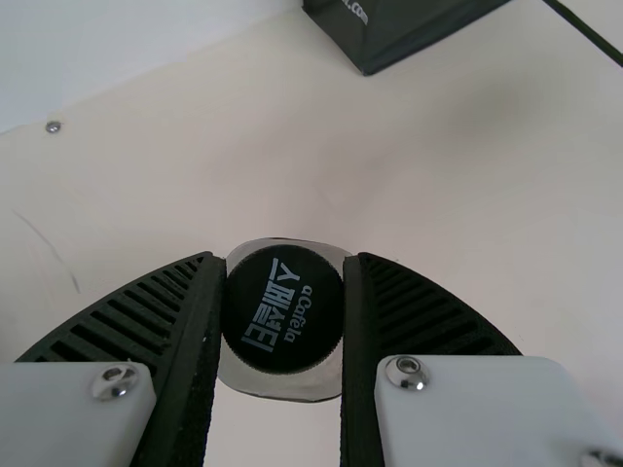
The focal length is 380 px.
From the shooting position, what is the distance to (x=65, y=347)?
79 millimetres

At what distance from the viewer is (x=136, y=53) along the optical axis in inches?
15.51

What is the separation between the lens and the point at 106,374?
67 mm

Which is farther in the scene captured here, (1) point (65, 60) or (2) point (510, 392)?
(1) point (65, 60)

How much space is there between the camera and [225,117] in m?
0.400

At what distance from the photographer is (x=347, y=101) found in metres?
0.416

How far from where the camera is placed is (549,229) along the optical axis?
1.225 feet

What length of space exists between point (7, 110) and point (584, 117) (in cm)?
60.7

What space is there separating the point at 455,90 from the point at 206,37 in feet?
0.946

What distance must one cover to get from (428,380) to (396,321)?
0.92 inches

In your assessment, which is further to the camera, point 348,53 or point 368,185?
point 348,53

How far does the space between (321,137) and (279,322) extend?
0.312 metres

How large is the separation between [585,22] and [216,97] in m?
0.475

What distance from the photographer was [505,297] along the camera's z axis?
34.6cm

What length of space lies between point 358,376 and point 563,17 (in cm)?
59.6

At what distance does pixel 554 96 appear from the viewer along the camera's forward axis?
0.435 meters

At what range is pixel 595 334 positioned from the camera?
1.108 feet

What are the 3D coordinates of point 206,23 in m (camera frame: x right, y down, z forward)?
(-0.115, -0.224, 0.414)

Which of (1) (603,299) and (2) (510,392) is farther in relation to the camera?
(1) (603,299)

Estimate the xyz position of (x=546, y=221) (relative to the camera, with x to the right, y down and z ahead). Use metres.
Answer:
(0.235, -0.006, 0.376)

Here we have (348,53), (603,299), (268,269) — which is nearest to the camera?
(268,269)

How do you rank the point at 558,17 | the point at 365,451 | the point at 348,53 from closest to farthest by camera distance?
the point at 365,451 → the point at 348,53 → the point at 558,17

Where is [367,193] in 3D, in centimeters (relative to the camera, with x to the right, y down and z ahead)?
(5.5, -3.4, 37.7)
